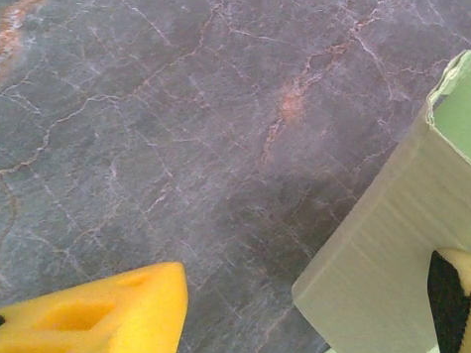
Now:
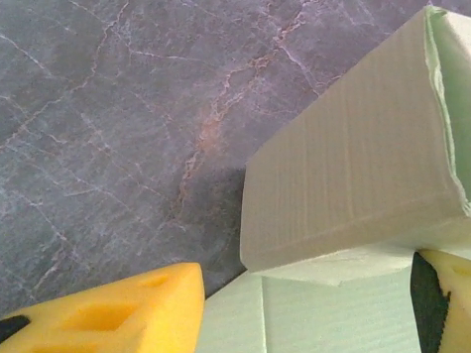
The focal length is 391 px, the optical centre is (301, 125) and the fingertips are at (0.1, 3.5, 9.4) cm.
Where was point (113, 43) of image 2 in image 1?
[217, 21]
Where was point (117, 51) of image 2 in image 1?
[220, 28]
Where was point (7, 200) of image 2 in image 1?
[131, 138]
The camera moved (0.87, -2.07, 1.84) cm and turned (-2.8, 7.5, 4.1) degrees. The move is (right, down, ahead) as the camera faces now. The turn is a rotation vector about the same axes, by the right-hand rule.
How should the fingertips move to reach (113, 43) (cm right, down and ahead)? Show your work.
Match in image 1: (217, 21)
Lens distortion: small
With the camera's turn undone = (217, 21) rotated by (2.8, -7.5, -4.1) degrees = (151, 4)
Shift in y = 4 - 43 = -39 px
Pixels from centre = 4 - 125 = -121 px
Depth = (focal length × move down - pixels from centre × move ahead) / shift = (391 × (-2.07) - (-121) × 1.84) / (-39) = (-809.37 - (-222.64)) / (-39) = -586.73 / (-39) = 15.0 cm
Right of the camera = (x - centre x) × depth / focal length = (113 - 301) × 15.0 / 391 = -7.2 cm
Down from the camera = (y - centre y) × depth / focal length = (43 - 125) × 15.0 / 391 = -3.1 cm
From the fingertips = (right, down, depth) - fingertips = (-7.2, -3.1, 15.0) - (0.1, 3.5, 9.4) = (-7.3, -6.6, 5.6) cm
Between the fingers? no
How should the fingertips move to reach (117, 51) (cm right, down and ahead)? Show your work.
Match in image 1: (220, 28)
Lens distortion: small
With the camera's turn undone = (220, 28) rotated by (2.8, -7.5, -4.1) degrees = (155, 12)
Shift in y = 12 - 51 = -39 px
Pixels from centre = 12 - 125 = -113 px
Depth = (focal length × move down - pixels from centre × move ahead) / shift = (391 × (-2.07) - (-113) × 1.84) / (-39) = (-809.37 - (-207.92)) / (-39) = -601.45 / (-39) = 15.4 cm
Right of the camera = (x - centre x) × depth / focal length = (117 - 301) × 15.4 / 391 = -7.2 cm
Down from the camera = (y - centre y) × depth / focal length = (51 - 125) × 15.4 / 391 = -2.9 cm
From the fingertips = (right, down, depth) - fingertips = (-7.2, -2.9, 15.4) - (0.1, 3.5, 9.4) = (-7.3, -6.4, 6.0) cm
Between the fingers? no
